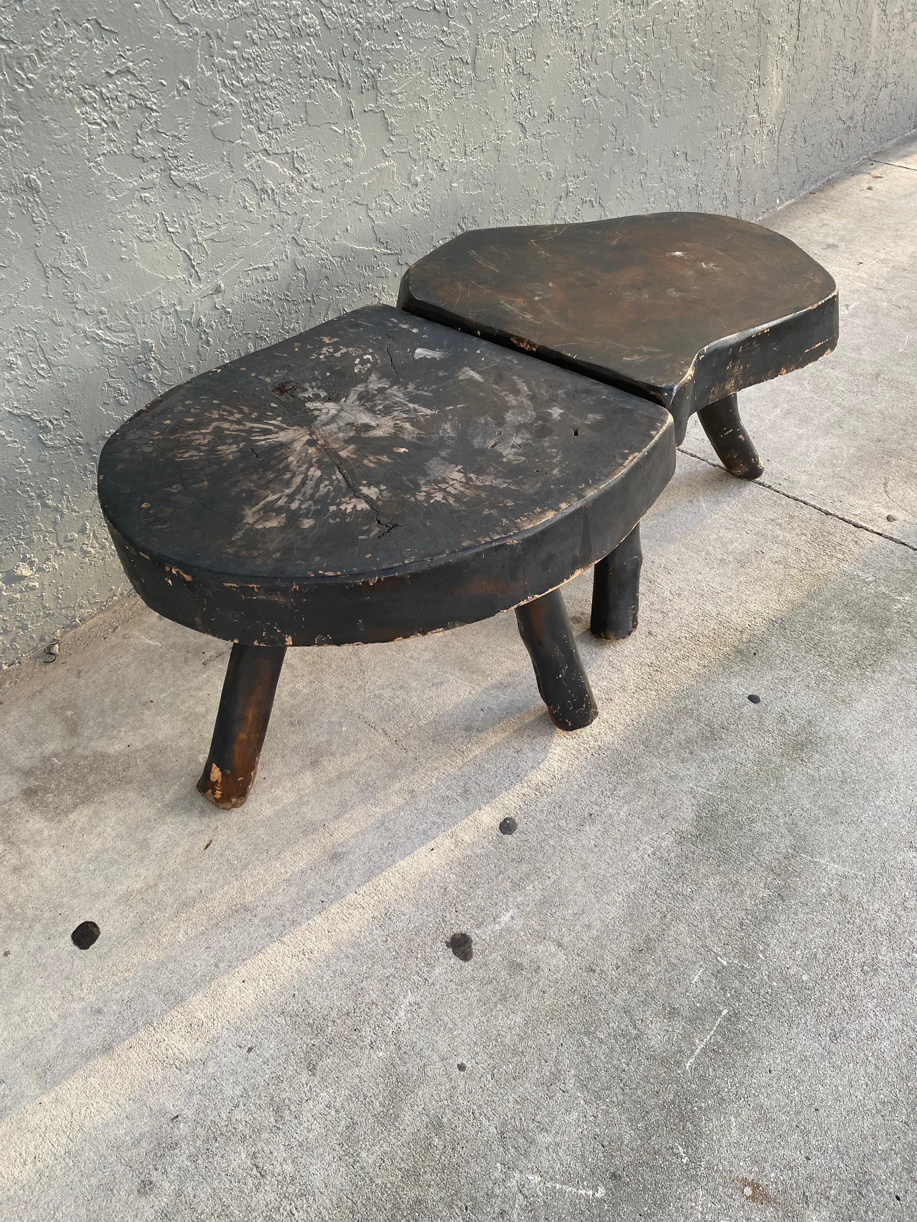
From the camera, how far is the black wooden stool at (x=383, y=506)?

Roughly 174.3 centimetres.

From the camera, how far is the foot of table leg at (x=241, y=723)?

Roughly 194.5 centimetres.

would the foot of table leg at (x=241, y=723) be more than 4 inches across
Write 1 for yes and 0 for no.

0

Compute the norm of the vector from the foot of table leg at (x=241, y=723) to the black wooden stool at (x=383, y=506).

38.5 centimetres

